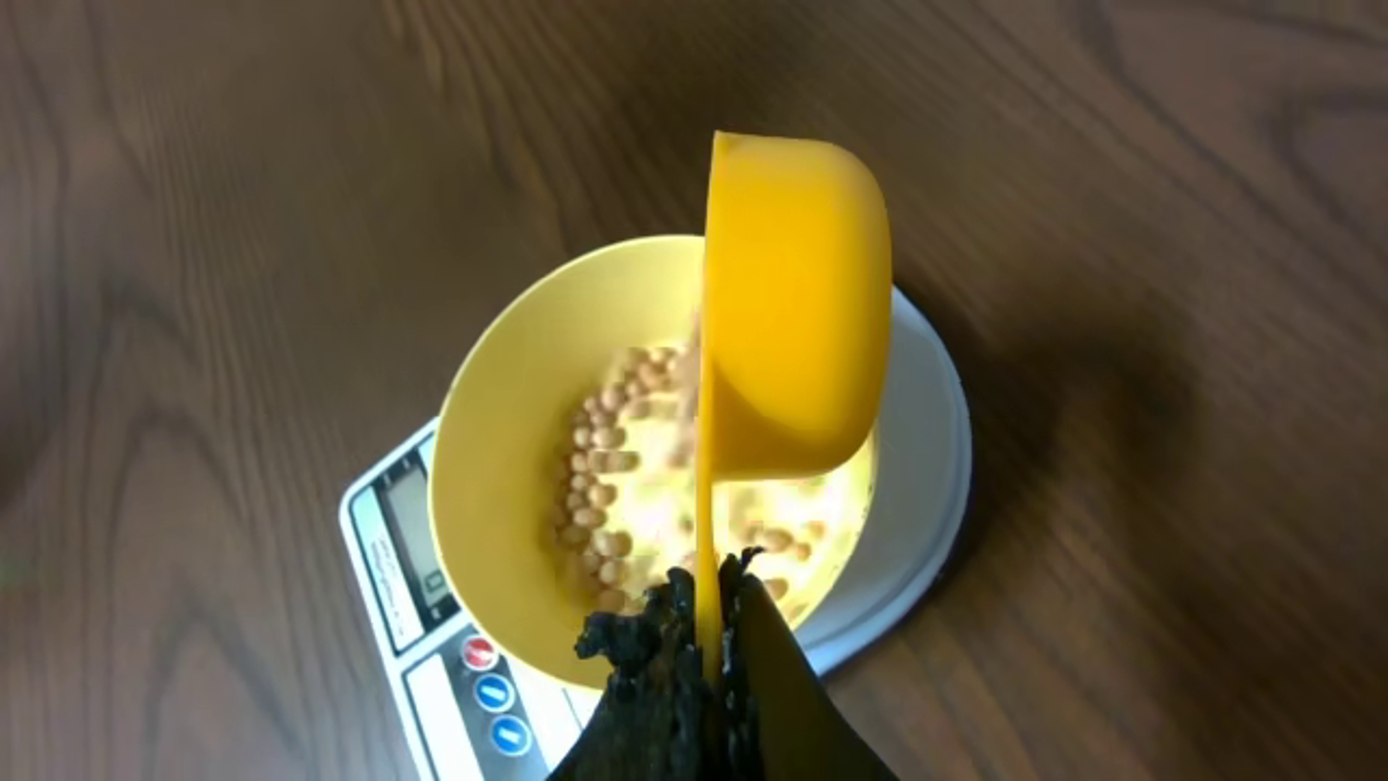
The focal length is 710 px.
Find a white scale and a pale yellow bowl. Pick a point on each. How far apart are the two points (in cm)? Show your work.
White scale: pixel (493, 719), depth: about 22.5 cm
Pale yellow bowl: pixel (614, 302), depth: about 21.4 cm
Offset across the image: about 13.9 cm
Depth offset = 22.5 - 21.4 = 1.1 cm
Total distance = sqrt(offset across the image^2 + depth offset^2) = sqrt(13.9^2 + 1.1^2) = 13.9 cm
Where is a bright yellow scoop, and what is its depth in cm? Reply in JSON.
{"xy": [797, 257], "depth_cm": 10.3}
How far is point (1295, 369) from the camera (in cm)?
21.7
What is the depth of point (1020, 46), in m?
0.29
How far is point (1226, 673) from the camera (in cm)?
19.3
